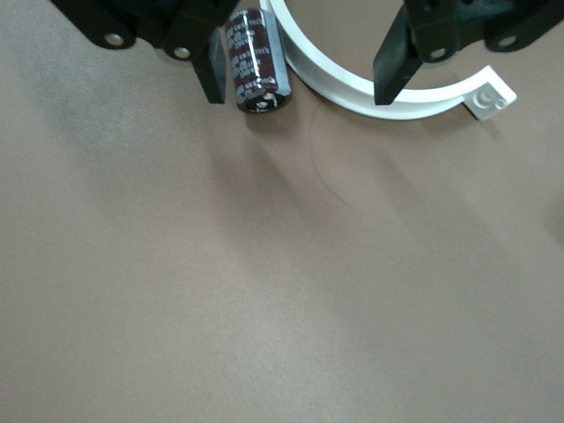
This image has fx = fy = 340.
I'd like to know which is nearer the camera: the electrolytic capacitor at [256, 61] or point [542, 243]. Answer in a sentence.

Of the electrolytic capacitor at [256, 61] and point [542, 243], the shallower in depth is the electrolytic capacitor at [256, 61].

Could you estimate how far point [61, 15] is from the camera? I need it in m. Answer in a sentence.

The estimated depth of point [61, 15] from the camera is 0.188 meters.

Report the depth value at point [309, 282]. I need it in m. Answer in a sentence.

The distance between the camera and point [309, 282] comes out to 0.185 meters.

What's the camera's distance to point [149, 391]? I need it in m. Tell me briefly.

The depth of point [149, 391] is 0.166 meters.

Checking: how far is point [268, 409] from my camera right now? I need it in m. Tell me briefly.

Point [268, 409] sits 0.172 meters from the camera.

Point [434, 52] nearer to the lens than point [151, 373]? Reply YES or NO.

YES.

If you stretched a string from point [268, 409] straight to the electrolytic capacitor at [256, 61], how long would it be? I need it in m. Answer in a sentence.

The vector from point [268, 409] to the electrolytic capacitor at [256, 61] has a length of 0.177 meters.

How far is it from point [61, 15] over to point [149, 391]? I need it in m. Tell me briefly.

Point [61, 15] and point [149, 391] are 0.206 meters apart.

